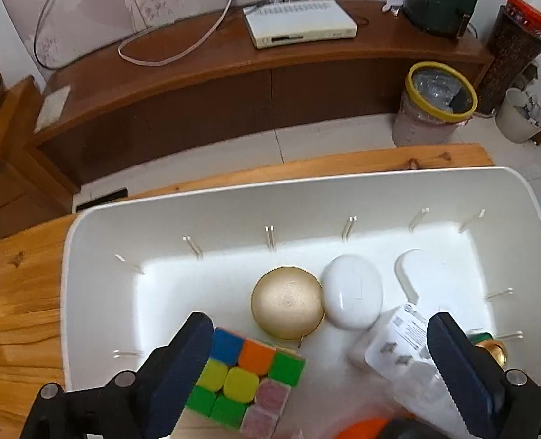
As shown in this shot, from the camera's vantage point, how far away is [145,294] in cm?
22.3

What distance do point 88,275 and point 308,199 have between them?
149mm

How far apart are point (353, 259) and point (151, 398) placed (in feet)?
0.568

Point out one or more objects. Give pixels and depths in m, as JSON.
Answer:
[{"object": "TV cabinet", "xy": [219, 71], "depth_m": 0.765}, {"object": "yellow-rimmed trash bin", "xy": [436, 102], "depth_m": 0.822}, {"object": "white bin", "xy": [73, 280], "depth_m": 0.148}, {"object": "white pail", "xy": [517, 118], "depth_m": 0.940}, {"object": "white power strip", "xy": [407, 363], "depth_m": 0.144}, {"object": "white set-top box", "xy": [300, 25], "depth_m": 0.769}]

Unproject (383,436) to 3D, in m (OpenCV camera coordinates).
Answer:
(0.060, 0.124, 0.128)

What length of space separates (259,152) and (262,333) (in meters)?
0.922

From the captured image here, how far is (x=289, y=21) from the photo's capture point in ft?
2.558

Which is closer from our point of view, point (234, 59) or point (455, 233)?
point (455, 233)

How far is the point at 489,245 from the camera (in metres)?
0.199

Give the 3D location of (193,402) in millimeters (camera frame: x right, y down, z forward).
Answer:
(-48, 102, 143)

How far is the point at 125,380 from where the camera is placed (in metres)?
0.073

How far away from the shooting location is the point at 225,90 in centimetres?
85.0

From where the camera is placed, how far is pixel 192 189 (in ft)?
0.846

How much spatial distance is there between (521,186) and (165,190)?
29.2 centimetres

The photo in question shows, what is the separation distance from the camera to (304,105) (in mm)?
991

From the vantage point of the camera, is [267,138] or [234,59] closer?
[234,59]

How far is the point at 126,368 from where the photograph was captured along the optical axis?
0.181 metres

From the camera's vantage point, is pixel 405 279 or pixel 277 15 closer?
pixel 405 279
